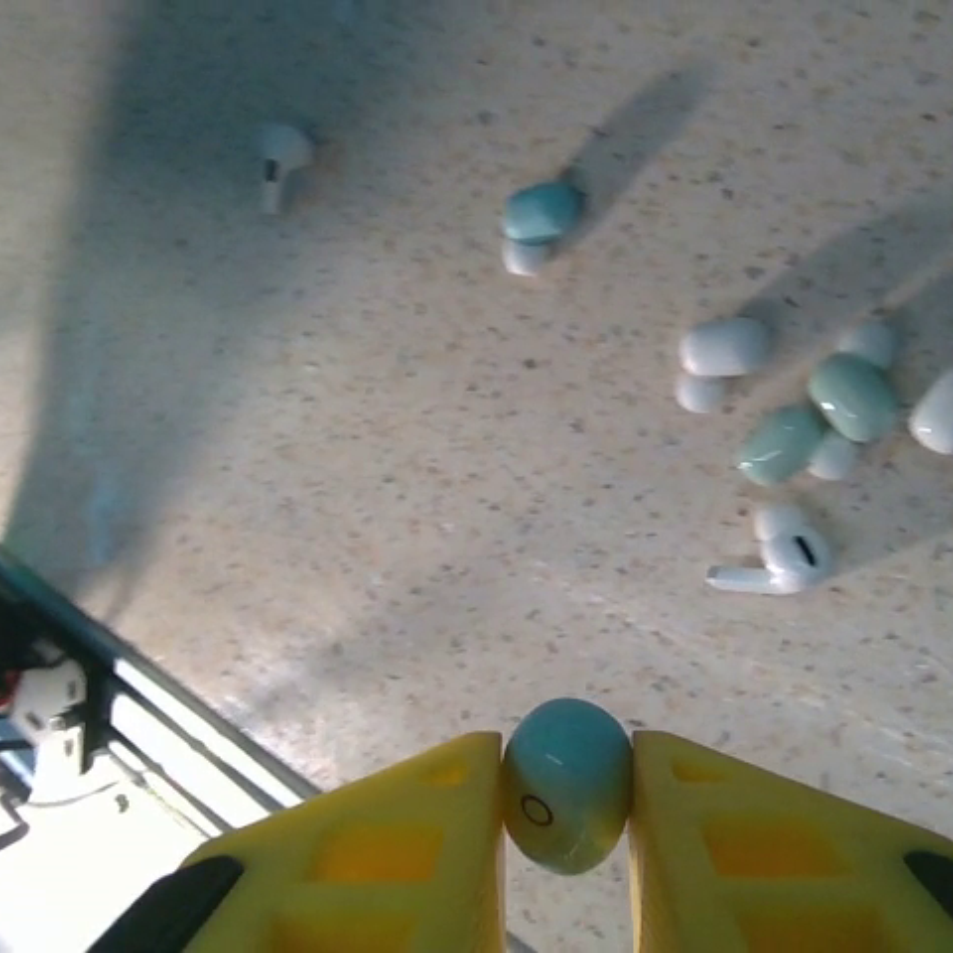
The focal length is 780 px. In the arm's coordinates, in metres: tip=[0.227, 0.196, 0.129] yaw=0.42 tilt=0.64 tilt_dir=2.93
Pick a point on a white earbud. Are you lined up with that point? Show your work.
White earbud: at (286, 149)
Where the gripper would land if lowered vertically: (568, 773)
Gap right in the picture ≈ -0.172 m
Gap up in the picture ≈ 0.132 m
Picture right, in the arm's axes = (cos(yaw), sin(yaw)) = (cos(0.42), sin(0.42)) = (0.913, 0.408)
Picture up, in the arm's axes = (-sin(yaw), cos(yaw)) = (-0.408, 0.913)
Move = gap right · picture right + gap up · picture up = -0.172 · (0.913, 0.408) + 0.132 · (-0.408, 0.913) = (-0.211, 0.050) m
Target = tip + move = (0.227, 0.196) + (-0.211, 0.050) = (0.016, 0.246) m
Distance to move = √((-0.211)² + 0.050²) = 0.217 m
Lined up (within 0.02 m)? 0.217 ≥ 0.02, so no
